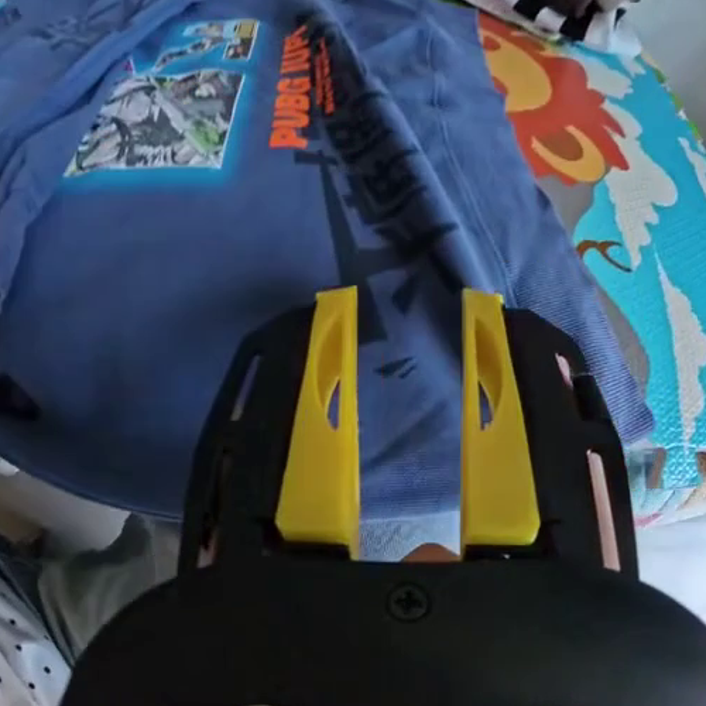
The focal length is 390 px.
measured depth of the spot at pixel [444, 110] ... 25.1 cm
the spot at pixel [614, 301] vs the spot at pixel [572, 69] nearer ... the spot at pixel [614, 301]
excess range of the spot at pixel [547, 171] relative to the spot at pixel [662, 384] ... 4.9 cm
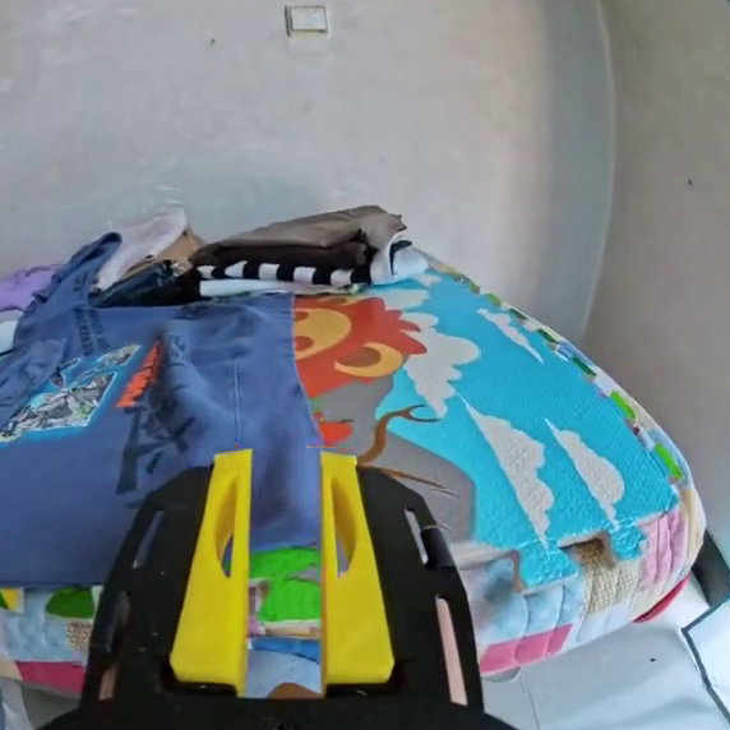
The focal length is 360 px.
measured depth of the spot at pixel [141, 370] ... 38.8 cm
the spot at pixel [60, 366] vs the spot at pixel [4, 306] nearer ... the spot at pixel [60, 366]
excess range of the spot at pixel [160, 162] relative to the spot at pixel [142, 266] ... 17.2 cm
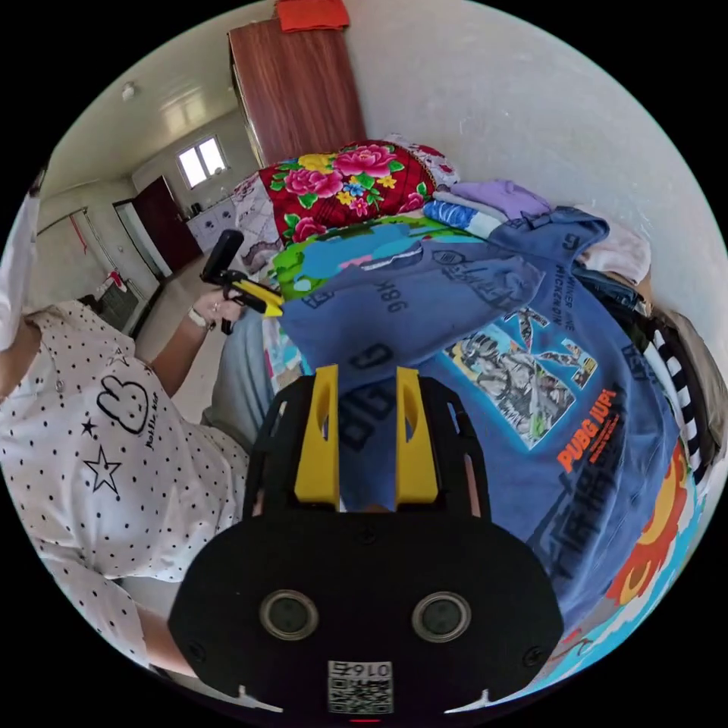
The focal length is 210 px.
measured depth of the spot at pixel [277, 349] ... 38.8 cm
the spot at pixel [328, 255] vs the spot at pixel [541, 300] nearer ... the spot at pixel [541, 300]
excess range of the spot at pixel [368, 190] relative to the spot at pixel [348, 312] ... 25.9 cm
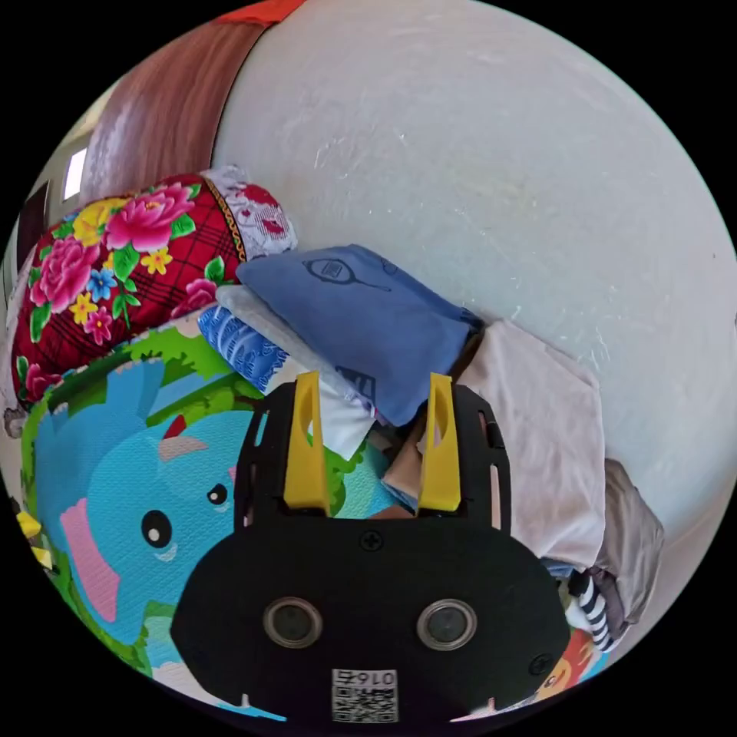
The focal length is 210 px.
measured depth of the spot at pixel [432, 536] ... 4.5 cm
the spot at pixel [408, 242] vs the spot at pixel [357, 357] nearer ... the spot at pixel [357, 357]
